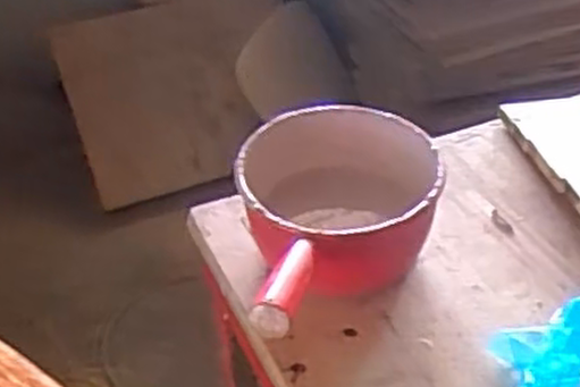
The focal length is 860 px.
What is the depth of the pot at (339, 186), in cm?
78.1
